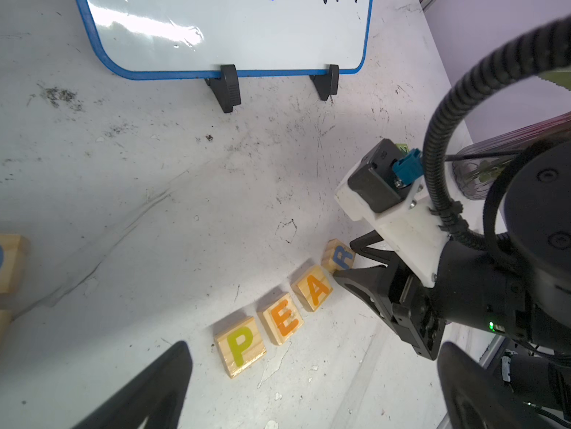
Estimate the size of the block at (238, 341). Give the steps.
Actual size ≈ 3.0 cm
Endpoints: (231, 327), (251, 364)
Size in pixels = √((251 − 231)² + (364 − 327)²) = 42 px
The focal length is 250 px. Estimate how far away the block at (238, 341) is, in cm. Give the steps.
Distance = focal length × actual size / size in pixels = 250 × 3.0 / 42 = 17.9 cm
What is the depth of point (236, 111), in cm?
25.2
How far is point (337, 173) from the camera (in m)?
0.311
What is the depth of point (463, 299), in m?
0.165
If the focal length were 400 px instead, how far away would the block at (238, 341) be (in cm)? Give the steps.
Distance = focal length × actual size / size in pixels = 400 × 3.0 / 42 = 28.6 cm
